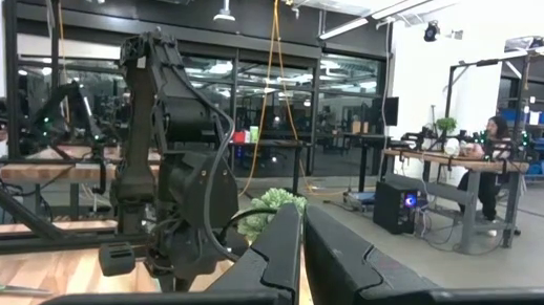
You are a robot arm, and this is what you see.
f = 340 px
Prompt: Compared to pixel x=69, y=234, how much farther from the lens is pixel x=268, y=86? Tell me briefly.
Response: 4.39 m more distance.

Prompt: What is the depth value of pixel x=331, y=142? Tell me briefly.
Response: Roughly 5.37 m.

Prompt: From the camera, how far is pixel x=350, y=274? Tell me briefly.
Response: 0.07 m.

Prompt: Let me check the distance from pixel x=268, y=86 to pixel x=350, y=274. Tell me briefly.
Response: About 5.11 m.

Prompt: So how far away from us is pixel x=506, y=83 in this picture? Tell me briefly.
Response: About 5.04 m from the camera.

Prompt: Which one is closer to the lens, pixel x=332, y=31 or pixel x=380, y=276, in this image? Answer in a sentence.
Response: Pixel x=380, y=276 is closest.

